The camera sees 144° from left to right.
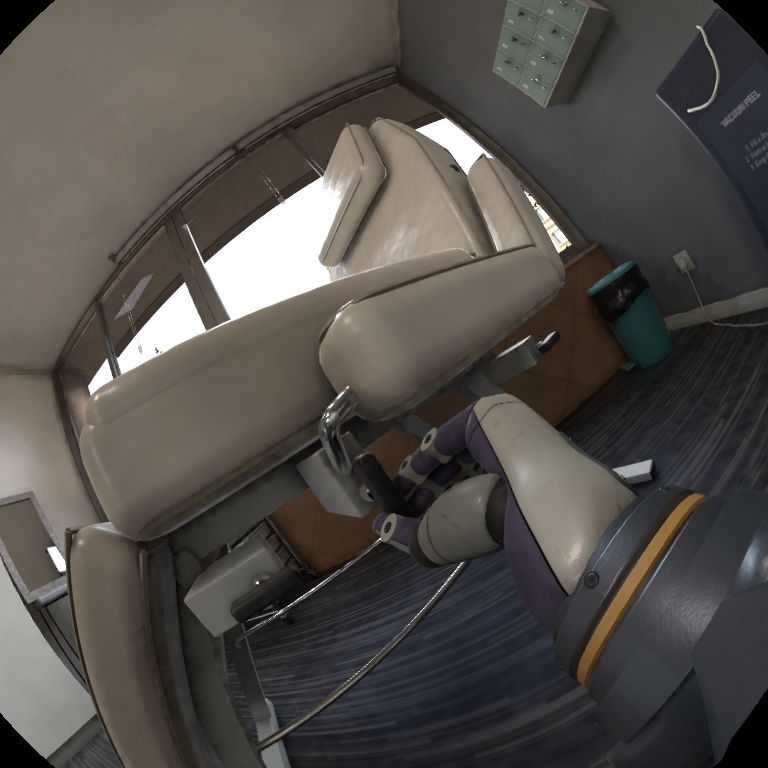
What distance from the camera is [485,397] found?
134 mm

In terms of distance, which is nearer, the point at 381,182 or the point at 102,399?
the point at 102,399

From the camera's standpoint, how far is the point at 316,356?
23.1 cm

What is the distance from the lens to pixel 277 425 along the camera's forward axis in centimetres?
20.1

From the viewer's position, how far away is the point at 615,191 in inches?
34.21

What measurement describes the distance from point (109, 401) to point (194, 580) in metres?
0.17

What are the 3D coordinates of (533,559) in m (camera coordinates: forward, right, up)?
(0.061, 0.038, -0.044)

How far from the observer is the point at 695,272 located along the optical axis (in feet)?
2.33

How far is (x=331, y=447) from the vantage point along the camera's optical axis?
17.5 cm

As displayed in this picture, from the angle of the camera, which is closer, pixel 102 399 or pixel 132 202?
pixel 102 399

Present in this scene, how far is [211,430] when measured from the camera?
0.18m

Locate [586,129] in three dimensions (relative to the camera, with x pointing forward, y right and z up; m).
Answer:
(0.753, 0.851, 1.070)

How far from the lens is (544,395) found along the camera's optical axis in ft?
3.94

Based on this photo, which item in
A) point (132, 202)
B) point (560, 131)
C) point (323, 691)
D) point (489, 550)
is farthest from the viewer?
point (132, 202)

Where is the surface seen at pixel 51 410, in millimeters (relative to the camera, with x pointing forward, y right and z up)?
(1440, -2782, -222)

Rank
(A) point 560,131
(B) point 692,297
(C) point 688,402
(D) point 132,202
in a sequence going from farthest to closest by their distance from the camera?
(D) point 132,202 → (A) point 560,131 → (B) point 692,297 → (C) point 688,402

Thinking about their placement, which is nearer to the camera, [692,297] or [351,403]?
[351,403]

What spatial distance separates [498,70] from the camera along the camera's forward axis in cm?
72.1

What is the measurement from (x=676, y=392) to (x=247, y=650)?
54.31 inches

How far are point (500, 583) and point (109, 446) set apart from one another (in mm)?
766

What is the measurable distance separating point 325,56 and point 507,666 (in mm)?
2582

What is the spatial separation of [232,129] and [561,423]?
240.4cm

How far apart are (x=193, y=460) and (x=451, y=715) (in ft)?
1.89
